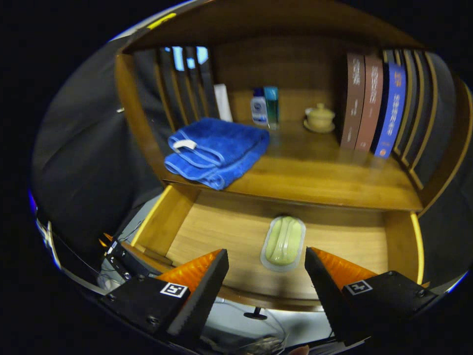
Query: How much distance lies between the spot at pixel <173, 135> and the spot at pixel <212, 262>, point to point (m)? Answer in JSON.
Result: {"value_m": 0.299}
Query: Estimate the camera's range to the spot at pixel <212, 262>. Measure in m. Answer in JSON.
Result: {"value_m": 0.110}
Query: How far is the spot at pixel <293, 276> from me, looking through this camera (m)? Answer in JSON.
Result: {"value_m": 0.231}
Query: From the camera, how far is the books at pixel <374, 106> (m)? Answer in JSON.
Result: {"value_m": 0.201}
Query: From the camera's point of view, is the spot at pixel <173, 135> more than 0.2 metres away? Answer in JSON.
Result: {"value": true}
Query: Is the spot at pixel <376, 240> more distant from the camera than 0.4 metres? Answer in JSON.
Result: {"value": false}
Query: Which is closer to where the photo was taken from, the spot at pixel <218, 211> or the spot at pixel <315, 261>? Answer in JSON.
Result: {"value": "spot at pixel <315, 261>"}
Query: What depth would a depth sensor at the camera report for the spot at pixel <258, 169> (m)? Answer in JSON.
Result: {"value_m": 0.302}
